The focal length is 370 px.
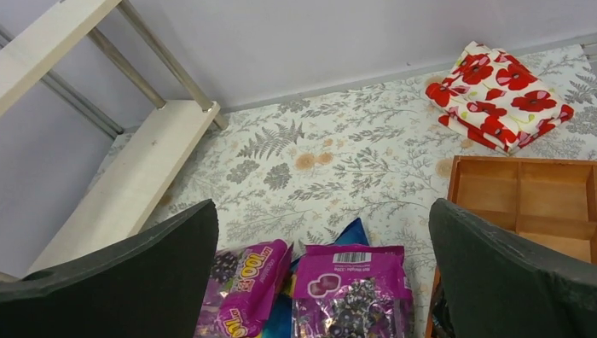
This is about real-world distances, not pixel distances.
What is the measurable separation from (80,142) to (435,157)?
2.926 ft

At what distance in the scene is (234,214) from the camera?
27.67 inches

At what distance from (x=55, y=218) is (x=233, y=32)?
623 mm

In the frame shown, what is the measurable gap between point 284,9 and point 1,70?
0.462 meters

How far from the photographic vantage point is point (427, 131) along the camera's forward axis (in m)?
0.630

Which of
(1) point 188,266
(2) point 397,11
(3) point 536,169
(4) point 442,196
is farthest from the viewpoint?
(2) point 397,11

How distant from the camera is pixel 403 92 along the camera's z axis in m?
0.708

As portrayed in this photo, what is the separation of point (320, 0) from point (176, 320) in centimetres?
65.7

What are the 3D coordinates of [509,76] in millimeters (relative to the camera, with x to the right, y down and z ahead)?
(353, -155, 586)

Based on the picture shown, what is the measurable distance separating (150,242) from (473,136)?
0.580m

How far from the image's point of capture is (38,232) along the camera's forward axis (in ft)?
2.915

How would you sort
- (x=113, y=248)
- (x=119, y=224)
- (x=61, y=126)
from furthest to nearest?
(x=61, y=126) > (x=119, y=224) > (x=113, y=248)

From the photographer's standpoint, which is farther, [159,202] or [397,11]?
[159,202]

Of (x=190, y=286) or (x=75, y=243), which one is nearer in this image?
(x=190, y=286)

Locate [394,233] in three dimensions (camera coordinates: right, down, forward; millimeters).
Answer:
(145, 97, 548)

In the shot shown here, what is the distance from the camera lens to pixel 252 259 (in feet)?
1.641

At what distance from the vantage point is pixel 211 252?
0.472 feet

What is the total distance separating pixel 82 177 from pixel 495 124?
0.975 meters

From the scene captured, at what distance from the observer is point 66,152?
3.159ft

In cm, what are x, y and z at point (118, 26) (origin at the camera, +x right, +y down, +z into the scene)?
(-36.9, -29.2, 77.4)

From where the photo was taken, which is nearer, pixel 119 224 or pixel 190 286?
pixel 190 286

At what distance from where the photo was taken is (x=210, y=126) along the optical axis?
90.0 centimetres

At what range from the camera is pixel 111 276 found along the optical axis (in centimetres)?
8.0
